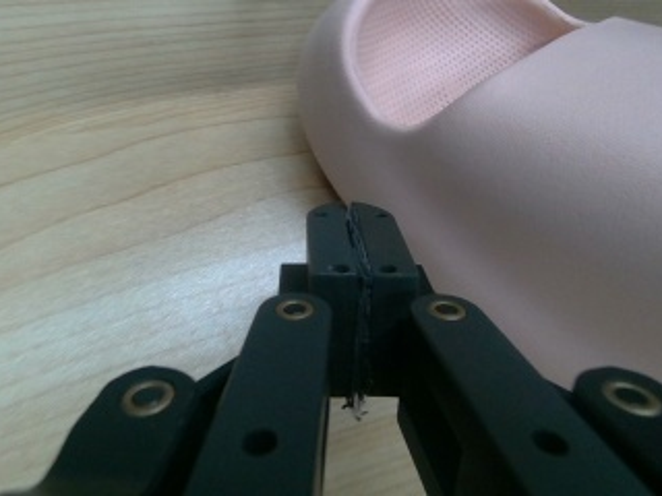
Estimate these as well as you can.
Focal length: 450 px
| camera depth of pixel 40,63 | 133 mm |
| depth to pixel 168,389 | 61 mm |
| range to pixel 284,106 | 149 mm |
